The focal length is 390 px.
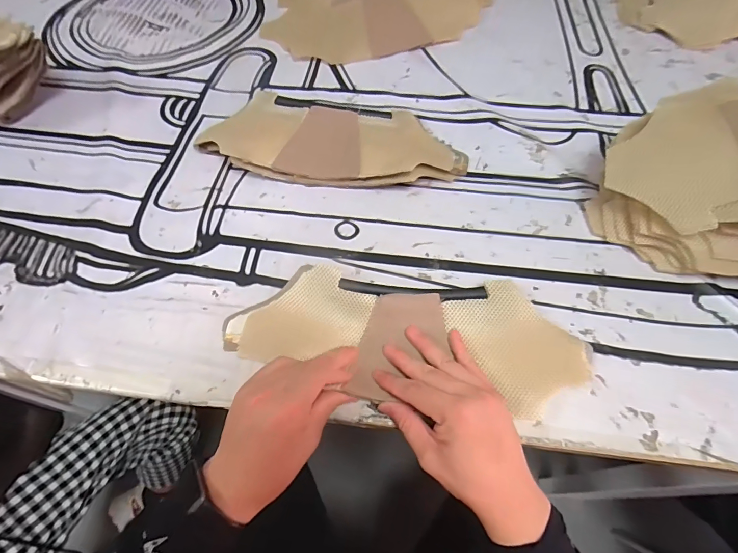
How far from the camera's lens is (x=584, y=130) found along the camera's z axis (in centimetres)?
56.6

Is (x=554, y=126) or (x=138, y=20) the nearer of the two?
(x=554, y=126)

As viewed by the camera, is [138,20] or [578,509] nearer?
[138,20]

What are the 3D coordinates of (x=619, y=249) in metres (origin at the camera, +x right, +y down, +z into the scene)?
(0.297, -0.032, 0.469)

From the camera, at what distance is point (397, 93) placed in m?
0.615

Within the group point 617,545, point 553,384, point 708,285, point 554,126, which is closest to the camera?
point 553,384

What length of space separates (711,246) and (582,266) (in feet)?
0.405

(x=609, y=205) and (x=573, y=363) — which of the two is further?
(x=609, y=205)

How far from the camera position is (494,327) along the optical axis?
1.358 ft

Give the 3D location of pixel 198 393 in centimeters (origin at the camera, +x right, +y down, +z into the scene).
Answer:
(-16.8, 11.5, 38.7)

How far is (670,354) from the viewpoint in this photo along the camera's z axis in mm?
409

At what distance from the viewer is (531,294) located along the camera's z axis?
0.443m

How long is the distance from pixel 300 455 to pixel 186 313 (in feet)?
0.674

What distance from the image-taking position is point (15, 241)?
47.6cm

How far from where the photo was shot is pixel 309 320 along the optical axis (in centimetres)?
41.1

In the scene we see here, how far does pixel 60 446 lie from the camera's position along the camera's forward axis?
1.998 feet

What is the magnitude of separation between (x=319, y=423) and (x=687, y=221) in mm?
418

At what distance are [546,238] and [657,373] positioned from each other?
0.605 feet

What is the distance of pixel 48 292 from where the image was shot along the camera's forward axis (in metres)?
0.443

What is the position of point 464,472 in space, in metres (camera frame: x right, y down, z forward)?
(0.074, 0.153, 0.309)

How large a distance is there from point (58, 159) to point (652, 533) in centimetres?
127.1

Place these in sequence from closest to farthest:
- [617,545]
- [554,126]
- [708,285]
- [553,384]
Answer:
[553,384] → [708,285] → [554,126] → [617,545]

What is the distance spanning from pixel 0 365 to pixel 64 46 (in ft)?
1.889
